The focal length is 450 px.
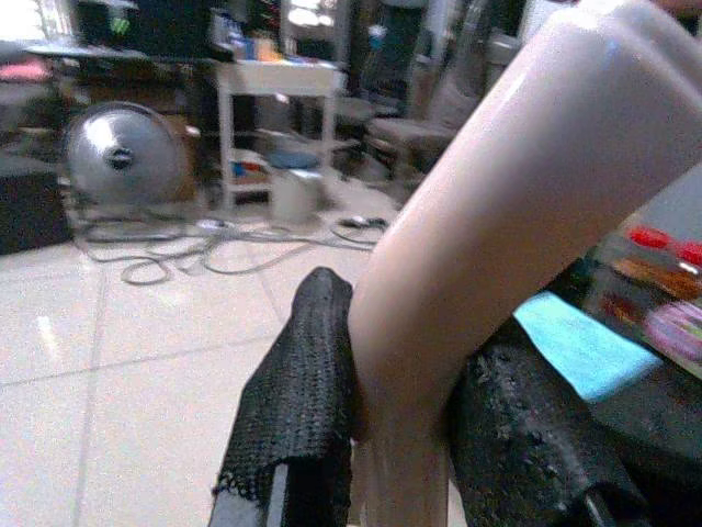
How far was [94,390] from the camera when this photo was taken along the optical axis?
1047 millimetres

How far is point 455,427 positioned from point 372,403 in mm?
14

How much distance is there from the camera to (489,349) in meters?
0.066

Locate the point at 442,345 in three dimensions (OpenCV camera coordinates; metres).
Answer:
(0.014, 0.013, 0.067)

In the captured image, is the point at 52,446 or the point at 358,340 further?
the point at 52,446

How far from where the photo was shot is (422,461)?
75 millimetres

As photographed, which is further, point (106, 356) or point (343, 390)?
point (106, 356)

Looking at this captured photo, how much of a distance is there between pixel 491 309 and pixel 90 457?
107.8 centimetres

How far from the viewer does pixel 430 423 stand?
7.1 cm

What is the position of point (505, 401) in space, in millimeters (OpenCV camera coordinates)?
(20, 18, 57)

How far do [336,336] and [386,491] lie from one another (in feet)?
0.104

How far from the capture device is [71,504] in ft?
2.703

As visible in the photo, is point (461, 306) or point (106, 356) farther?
point (106, 356)

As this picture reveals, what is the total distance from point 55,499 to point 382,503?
101.5 cm

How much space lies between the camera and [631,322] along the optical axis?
2.852 feet

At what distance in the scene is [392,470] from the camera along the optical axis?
0.077m

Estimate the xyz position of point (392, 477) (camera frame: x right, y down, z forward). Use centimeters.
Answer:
(0.7, 3.8, 7.7)

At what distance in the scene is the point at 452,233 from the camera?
0.062m

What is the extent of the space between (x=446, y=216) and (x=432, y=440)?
0.037m

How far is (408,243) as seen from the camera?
67mm
